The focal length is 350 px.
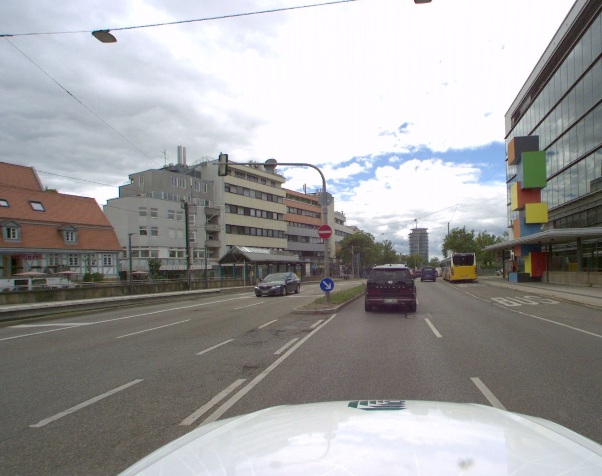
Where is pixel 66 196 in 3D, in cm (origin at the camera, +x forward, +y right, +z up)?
(4960, -2740, 457)

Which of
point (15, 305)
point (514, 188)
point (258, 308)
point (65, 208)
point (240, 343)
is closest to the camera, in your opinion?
point (240, 343)

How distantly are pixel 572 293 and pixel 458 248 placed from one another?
39801mm

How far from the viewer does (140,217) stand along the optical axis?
207ft

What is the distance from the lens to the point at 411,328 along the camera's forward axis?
8.57 metres

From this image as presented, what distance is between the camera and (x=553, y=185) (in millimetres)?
30616

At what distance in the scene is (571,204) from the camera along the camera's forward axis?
27805 mm

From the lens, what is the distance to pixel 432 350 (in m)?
6.05

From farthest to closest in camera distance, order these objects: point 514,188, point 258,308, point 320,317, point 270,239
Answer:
point 270,239, point 514,188, point 258,308, point 320,317

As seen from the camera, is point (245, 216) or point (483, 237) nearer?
point (483, 237)

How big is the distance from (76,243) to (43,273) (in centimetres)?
442

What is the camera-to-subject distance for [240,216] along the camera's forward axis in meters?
71.8

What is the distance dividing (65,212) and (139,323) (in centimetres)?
4132

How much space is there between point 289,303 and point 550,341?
11.7 m

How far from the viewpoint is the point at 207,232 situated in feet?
225

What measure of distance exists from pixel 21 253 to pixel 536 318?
144ft

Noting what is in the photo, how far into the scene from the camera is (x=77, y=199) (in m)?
50.2

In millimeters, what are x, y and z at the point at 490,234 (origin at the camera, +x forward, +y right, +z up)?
(60105, 35319, 845)

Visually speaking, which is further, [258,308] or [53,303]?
[53,303]

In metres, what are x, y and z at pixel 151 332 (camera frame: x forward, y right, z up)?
(10.17, -3.84, -2.52)

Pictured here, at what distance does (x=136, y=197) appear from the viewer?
5924 centimetres

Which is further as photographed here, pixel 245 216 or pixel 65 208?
pixel 245 216

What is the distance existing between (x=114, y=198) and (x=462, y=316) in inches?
2379
